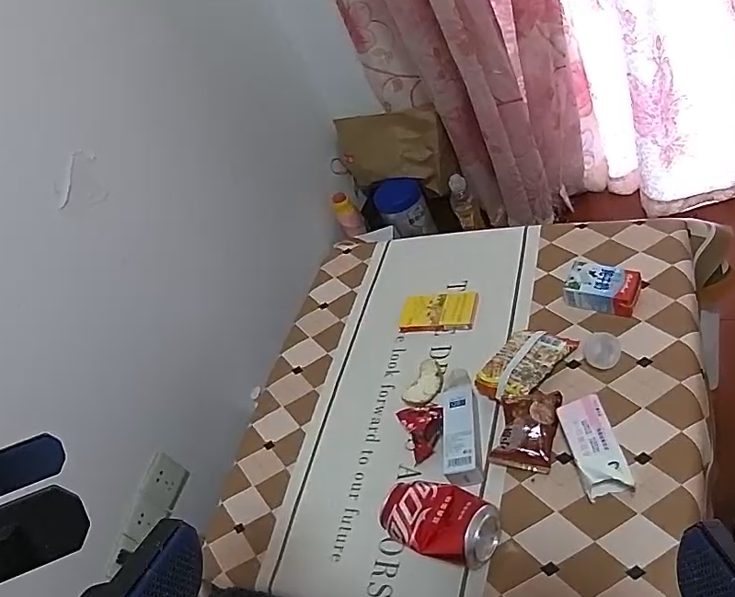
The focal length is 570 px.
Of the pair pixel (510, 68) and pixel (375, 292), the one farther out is pixel (510, 68).
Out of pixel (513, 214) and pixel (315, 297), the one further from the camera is pixel (513, 214).
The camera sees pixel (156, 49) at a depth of 99.6 centimetres.
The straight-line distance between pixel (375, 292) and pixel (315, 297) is 10.4 centimetres.
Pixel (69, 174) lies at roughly 85.1 centimetres from the camera.
